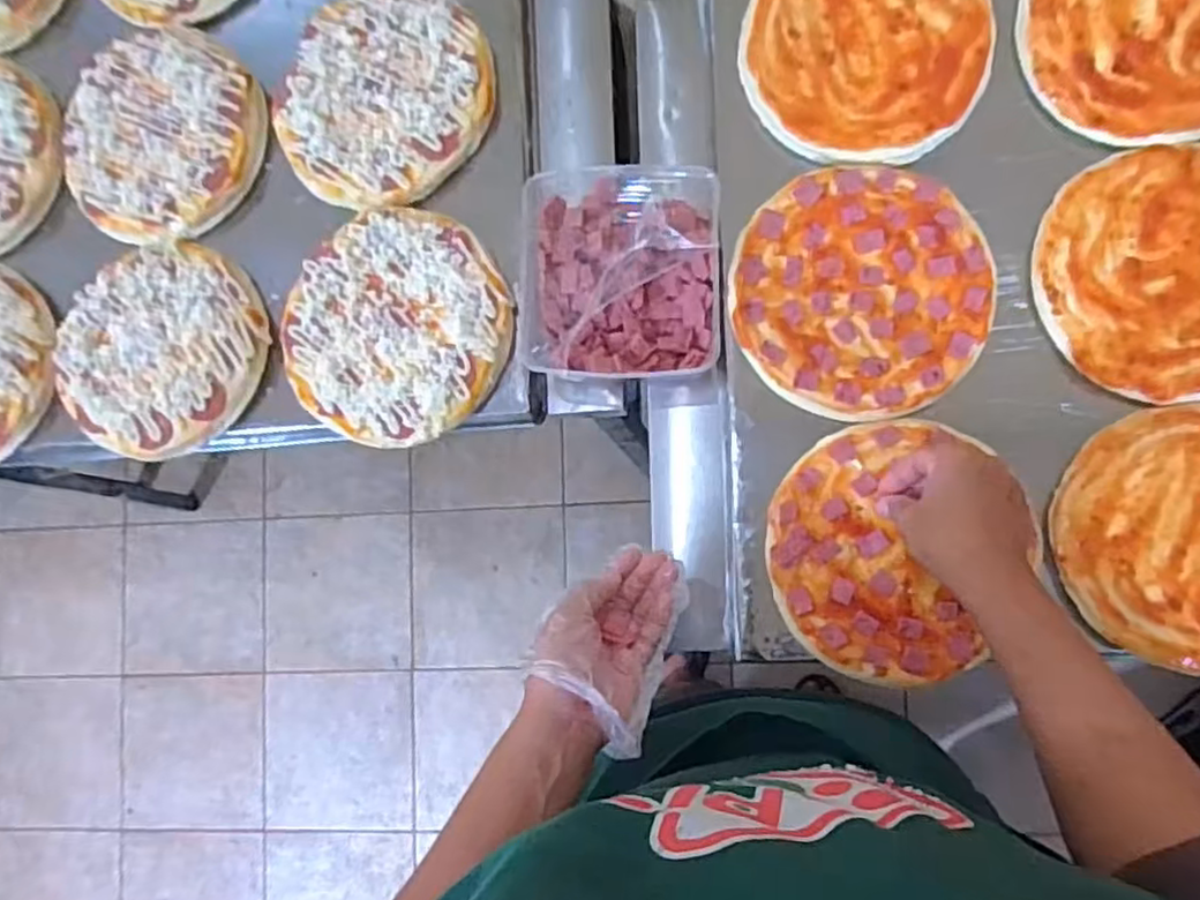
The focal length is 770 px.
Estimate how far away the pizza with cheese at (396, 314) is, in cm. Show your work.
Edge pixels: (395, 208), (393, 450)
True size ≈ 20.5 cm
Apparent size = √((395 - 393)² + (450 - 208)²) = 242 px
Distance = focal length · true size / apparent size = 770 · 20.5 / 242 = 65.2 cm
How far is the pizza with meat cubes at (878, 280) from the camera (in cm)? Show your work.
Edge pixels: (728, 294), (996, 294)
True size ≈ 21.4 cm
Apparent size = 996 - 728 = 268 px
Distance = focal length · true size / apparent size = 770 · 21.4 / 268 = 61.5 cm
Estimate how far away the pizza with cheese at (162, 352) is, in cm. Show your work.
Edge pixels: (161, 242), (159, 463)
True size ≈ 19.6 cm
Apparent size = √((161 - 159)² + (463 - 242)²) = 221 px
Distance = focal length · true size / apparent size = 770 · 19.6 / 221 = 68.3 cm
